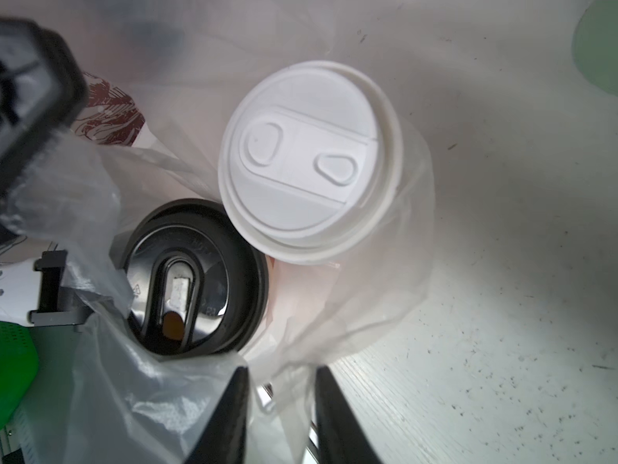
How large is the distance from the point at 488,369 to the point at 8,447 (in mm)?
817

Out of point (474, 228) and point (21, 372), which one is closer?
point (474, 228)

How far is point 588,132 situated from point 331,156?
0.831 ft

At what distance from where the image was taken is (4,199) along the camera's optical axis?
0.061 metres

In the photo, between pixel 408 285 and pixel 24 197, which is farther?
pixel 408 285

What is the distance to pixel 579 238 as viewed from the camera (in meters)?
0.228

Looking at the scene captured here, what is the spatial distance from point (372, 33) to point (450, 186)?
0.619 feet

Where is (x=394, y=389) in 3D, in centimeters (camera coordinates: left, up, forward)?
(-7.7, -13.6, 25.7)

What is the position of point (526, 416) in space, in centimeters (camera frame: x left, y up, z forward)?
(-16.6, -13.3, 22.5)

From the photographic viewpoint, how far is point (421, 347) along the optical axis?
254 millimetres

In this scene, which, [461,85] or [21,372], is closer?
[461,85]

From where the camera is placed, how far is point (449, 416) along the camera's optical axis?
0.241 metres

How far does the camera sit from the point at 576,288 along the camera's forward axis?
8.87 inches

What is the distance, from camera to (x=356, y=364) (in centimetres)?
27.0

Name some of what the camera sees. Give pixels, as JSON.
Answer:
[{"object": "white-lidded cup", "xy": [303, 159]}, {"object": "clear bag", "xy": [387, 282]}, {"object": "black-lidded cup", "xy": [192, 277]}]

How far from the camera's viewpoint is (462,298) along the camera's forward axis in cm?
24.8

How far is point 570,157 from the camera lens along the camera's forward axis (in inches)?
9.31

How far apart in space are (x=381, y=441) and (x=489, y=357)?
0.391ft
